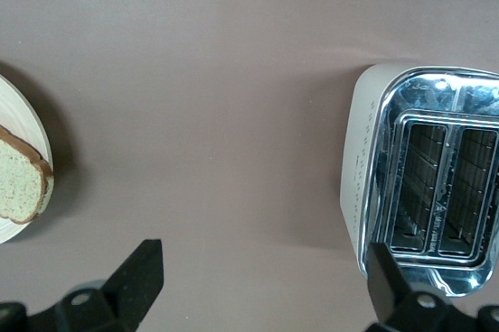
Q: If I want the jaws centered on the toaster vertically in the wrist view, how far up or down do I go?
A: Moving 11 millimetres up aligns it.
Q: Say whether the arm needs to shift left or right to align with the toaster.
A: Pretty sure it's right.
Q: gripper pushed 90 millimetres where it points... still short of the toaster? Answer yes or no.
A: Yes.
